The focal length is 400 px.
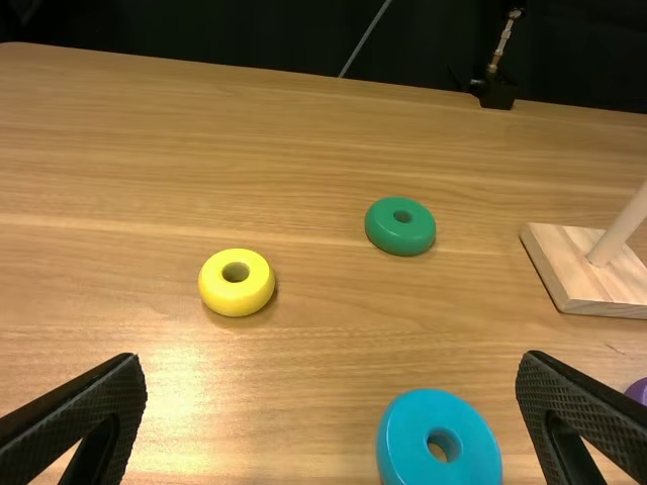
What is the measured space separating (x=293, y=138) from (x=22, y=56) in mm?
379

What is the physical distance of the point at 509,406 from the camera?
0.229 metres

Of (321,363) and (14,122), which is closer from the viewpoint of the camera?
(321,363)

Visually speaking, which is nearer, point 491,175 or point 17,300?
point 17,300

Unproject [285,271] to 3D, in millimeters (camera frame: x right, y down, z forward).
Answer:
(-30, 22, 286)

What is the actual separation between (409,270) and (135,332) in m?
0.192

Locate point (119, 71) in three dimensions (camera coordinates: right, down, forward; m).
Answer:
(-0.265, -0.217, 0.502)

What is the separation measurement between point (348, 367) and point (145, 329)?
12.4 cm

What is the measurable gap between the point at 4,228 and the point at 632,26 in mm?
875

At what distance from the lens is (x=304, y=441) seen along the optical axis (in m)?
0.201

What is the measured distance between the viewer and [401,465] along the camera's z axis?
0.180 metres

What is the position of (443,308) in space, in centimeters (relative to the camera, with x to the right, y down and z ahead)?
(8.2, 4.8, 27.8)

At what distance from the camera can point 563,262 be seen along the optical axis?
0.992 feet

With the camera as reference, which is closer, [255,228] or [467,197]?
[255,228]

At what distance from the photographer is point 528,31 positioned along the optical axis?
0.645 m

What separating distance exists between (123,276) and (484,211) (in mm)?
309

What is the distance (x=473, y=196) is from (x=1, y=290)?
0.384 meters

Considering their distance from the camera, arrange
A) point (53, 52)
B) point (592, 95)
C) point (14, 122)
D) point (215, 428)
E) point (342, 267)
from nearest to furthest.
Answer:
point (215, 428) → point (342, 267) → point (14, 122) → point (53, 52) → point (592, 95)

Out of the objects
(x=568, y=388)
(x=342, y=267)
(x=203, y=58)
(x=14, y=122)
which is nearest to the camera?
(x=568, y=388)

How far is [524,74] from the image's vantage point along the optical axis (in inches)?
27.06

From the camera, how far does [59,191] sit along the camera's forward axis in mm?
320

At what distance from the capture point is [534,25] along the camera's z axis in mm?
639

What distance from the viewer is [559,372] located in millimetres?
71
